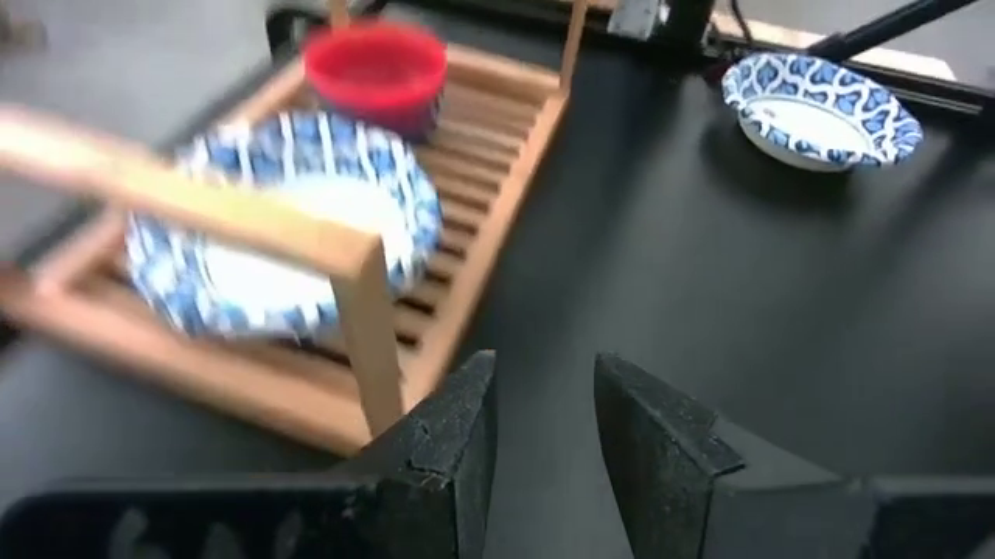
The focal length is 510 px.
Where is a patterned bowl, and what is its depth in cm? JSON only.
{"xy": [824, 118], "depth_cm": 52.8}
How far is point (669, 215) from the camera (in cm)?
42.4
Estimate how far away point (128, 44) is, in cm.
212.4
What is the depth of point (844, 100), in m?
0.524
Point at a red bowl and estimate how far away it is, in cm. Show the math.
Position in the image: (375, 62)
Endpoints: (305, 51), (441, 89)
Span in the image = sqrt((441 - 305)^2 + (89 - 51)^2) = 141 px
True span: about 11.9 cm
Distance = focal length * true span / span in the image = 510 * 11.9 / 141 = 43.0 cm
